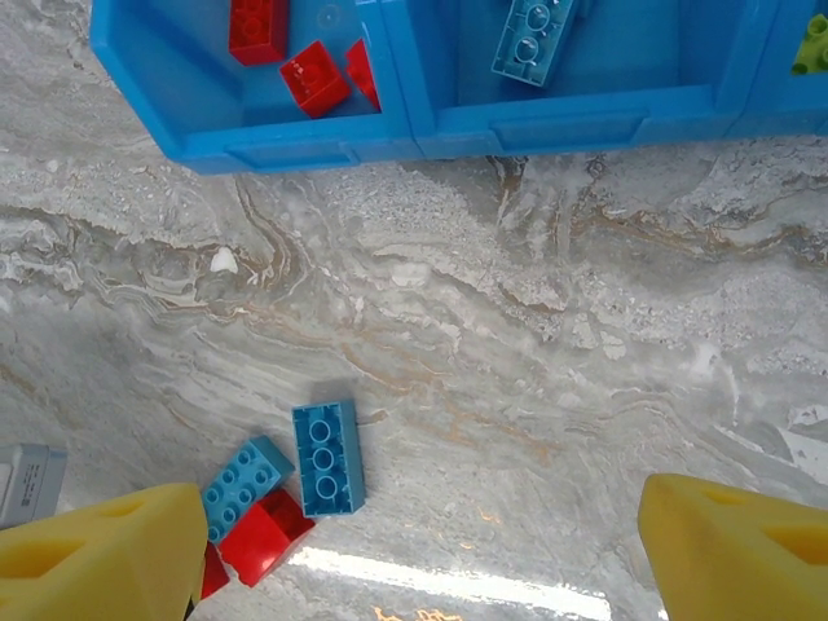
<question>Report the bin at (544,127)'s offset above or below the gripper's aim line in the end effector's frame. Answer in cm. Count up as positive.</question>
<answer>4.8</answer>
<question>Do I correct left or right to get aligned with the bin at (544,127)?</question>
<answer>right</answer>
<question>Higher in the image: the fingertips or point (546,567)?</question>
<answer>the fingertips</answer>
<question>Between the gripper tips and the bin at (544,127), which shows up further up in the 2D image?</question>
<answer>the bin at (544,127)</answer>
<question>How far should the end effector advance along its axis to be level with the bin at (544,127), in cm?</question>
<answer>19.4</answer>
